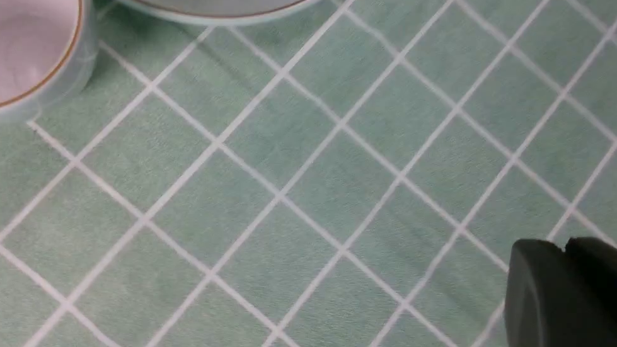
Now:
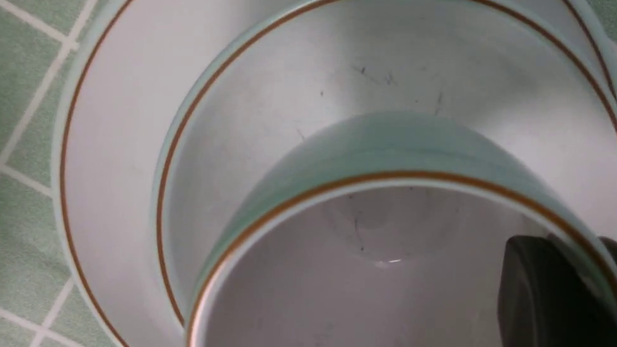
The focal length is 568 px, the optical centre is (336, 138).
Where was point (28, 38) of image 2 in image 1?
out of view
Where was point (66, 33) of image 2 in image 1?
out of view
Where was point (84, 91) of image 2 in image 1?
out of view
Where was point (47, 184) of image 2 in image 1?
out of view
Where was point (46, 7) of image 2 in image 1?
out of view
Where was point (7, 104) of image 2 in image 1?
out of view
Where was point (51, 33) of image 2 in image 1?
out of view
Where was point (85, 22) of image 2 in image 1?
out of view
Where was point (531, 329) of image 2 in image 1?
on the gripper
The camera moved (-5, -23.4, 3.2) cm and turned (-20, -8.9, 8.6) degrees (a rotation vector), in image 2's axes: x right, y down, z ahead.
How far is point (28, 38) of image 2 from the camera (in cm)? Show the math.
In image 1: out of view, so can't triangulate
Depth by eye ≈ 18.1 cm
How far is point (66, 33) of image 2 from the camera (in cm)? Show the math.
In image 1: out of view, so can't triangulate
Depth by eye ≈ 18.2 cm
